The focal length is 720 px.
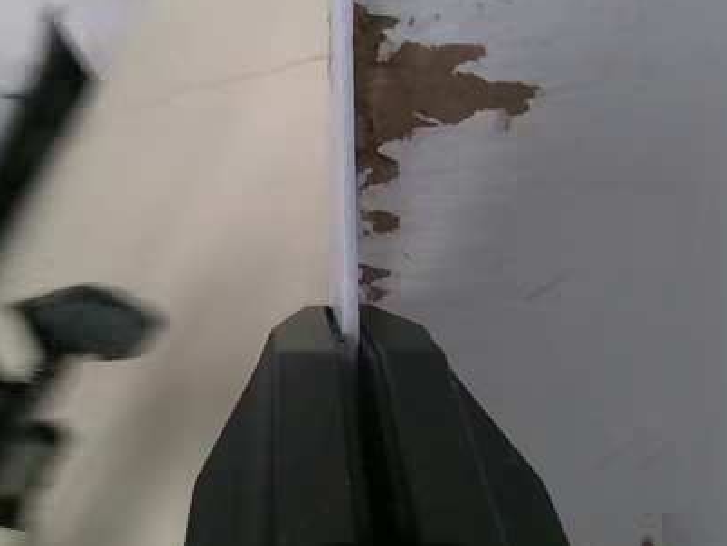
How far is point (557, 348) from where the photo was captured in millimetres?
118

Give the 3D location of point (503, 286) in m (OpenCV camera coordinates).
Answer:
(0.023, 0.002, 0.121)

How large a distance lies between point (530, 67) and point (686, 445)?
2.65 inches

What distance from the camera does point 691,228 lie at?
0.407ft

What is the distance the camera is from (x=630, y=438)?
11.3 centimetres

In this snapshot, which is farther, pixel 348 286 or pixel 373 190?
pixel 373 190

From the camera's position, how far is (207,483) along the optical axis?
6.5 cm

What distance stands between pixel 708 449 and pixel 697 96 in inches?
2.35

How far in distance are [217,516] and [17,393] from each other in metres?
0.199

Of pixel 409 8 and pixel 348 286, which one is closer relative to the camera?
pixel 348 286

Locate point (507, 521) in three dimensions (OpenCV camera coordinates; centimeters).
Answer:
(1.2, 2.2, 6.4)

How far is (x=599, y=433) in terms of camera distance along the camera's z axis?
0.113 metres

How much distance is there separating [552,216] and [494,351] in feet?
0.084

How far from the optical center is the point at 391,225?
121 millimetres

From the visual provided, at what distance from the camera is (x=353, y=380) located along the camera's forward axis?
80 mm

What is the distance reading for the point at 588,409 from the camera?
114 mm

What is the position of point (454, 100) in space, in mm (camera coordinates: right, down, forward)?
(16, -30, 128)

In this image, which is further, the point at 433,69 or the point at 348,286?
the point at 433,69

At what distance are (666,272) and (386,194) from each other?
47 mm

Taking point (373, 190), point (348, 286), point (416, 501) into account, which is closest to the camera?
point (416, 501)

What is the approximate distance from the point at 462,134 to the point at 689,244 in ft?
0.135

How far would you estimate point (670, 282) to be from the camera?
0.122m

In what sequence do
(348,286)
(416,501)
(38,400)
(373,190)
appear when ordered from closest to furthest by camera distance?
(416,501) → (348,286) → (373,190) → (38,400)
